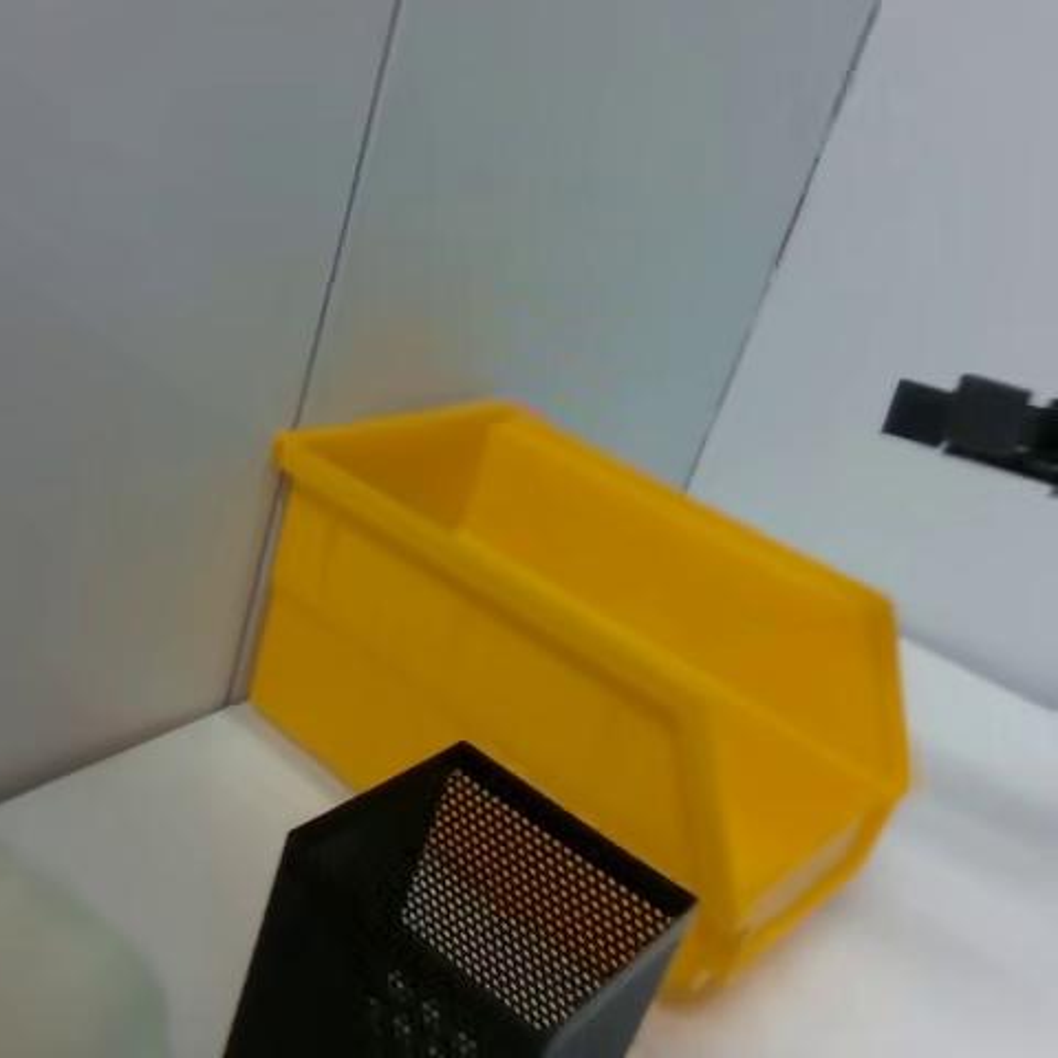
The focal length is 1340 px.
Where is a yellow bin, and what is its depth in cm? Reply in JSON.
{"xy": [492, 585], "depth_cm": 42.6}
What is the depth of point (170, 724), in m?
0.512
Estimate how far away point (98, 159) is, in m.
0.363
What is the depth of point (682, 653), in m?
0.531
